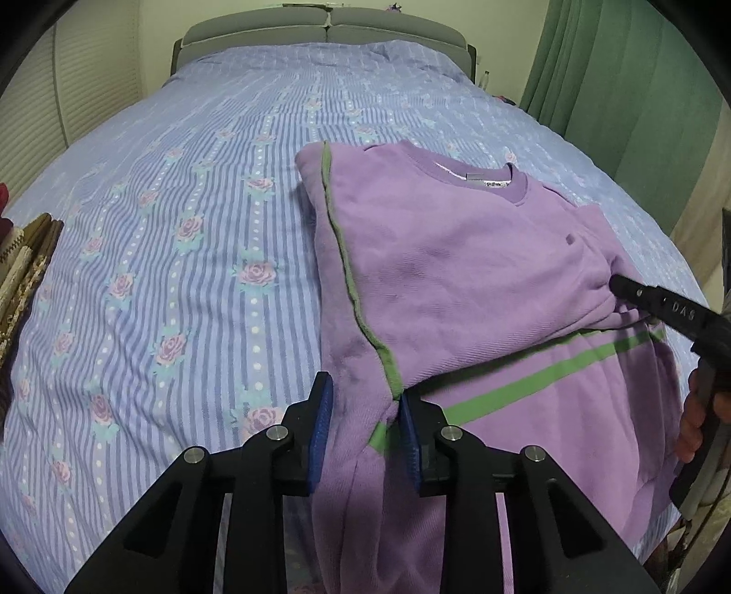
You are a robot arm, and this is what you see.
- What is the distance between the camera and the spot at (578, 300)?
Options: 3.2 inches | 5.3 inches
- 5.3 inches
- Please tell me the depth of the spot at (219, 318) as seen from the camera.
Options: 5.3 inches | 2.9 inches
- 5.3 inches
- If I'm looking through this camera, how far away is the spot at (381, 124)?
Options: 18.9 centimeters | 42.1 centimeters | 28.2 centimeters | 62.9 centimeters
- 28.2 centimeters
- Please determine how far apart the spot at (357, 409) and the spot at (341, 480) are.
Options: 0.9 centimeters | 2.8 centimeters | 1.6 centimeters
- 2.8 centimeters
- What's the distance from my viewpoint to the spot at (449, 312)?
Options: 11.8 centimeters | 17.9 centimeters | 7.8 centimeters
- 11.8 centimeters
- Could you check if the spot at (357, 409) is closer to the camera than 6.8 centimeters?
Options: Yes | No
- No
